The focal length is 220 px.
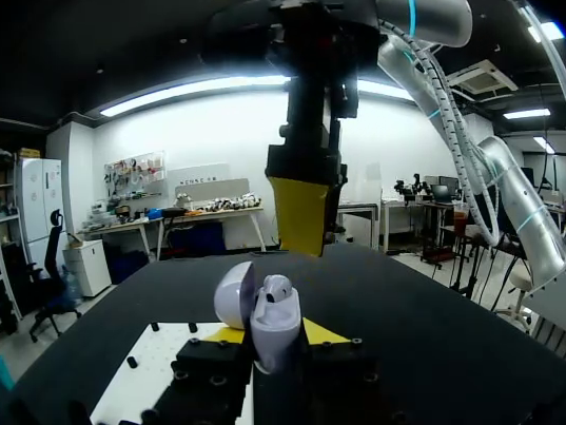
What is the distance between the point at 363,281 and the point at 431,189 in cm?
284.7

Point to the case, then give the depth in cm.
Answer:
(274, 309), 10.1 cm

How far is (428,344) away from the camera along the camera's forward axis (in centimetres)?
18.9

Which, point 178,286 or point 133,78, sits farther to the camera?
point 133,78

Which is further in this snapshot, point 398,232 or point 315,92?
point 398,232

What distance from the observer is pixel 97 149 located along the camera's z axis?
2.703 metres

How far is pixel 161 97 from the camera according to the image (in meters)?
2.506

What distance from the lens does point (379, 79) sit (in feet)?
8.548

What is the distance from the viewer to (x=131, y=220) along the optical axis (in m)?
2.575

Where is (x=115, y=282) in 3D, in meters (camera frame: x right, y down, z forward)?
(-2.199, 0.843, 2.197)

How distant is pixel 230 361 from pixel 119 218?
11.060 feet

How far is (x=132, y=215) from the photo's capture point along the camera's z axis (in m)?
2.835

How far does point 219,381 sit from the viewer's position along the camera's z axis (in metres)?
0.061

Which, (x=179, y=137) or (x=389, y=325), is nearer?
(x=389, y=325)

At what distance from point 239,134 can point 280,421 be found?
322.4 cm

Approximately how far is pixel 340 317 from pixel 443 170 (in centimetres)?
438.5

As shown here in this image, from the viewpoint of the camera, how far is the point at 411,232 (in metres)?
3.360

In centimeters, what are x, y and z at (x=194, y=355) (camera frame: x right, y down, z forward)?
(-3.4, 5.4, 6.7)
